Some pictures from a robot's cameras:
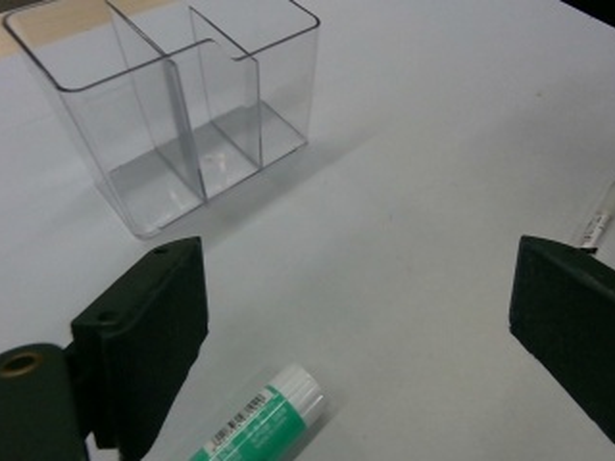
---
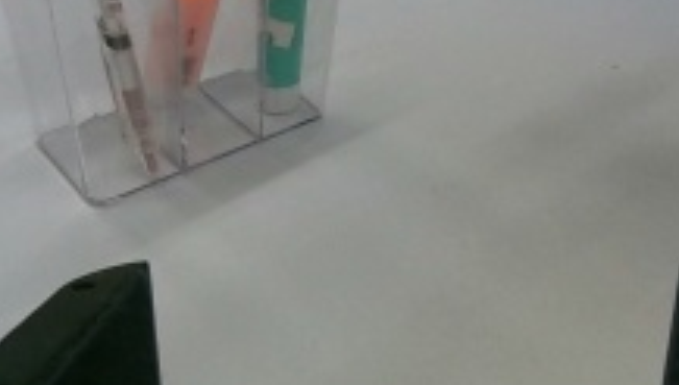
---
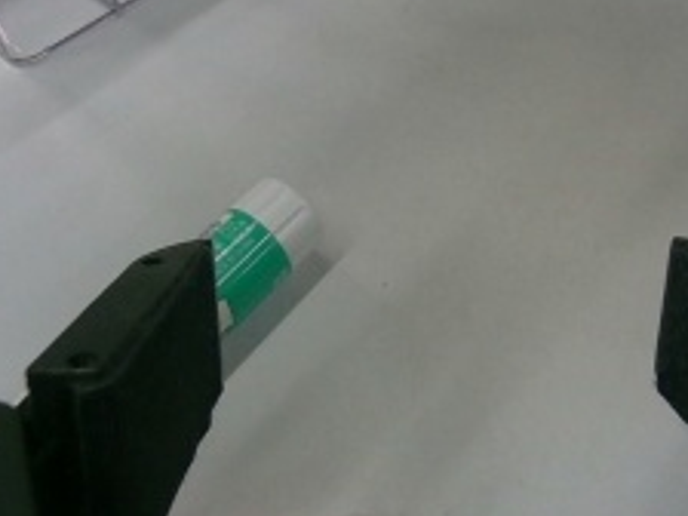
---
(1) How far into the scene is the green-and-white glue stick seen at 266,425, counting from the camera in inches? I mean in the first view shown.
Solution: 6.5
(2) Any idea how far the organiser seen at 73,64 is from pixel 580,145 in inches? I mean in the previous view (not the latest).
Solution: 9.9
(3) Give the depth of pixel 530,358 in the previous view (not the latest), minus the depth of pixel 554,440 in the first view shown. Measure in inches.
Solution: 2.3
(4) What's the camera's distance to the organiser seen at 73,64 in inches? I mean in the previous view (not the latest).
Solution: 9.5
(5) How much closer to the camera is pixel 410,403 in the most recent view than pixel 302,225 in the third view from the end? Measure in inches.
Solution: 2.6
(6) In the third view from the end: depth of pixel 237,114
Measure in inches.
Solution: 8.5
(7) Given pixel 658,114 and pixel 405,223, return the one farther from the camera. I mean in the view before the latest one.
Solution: pixel 658,114
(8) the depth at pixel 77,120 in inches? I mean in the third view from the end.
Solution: 6.4
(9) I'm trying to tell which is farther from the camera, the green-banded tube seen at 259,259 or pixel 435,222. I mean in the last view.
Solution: pixel 435,222
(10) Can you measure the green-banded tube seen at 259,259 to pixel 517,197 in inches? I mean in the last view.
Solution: 3.5
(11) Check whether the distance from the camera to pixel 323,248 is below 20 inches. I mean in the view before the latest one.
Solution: Yep.
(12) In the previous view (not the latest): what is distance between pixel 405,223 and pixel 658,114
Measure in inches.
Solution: 7.7
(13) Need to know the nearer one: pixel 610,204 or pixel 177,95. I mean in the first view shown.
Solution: pixel 177,95
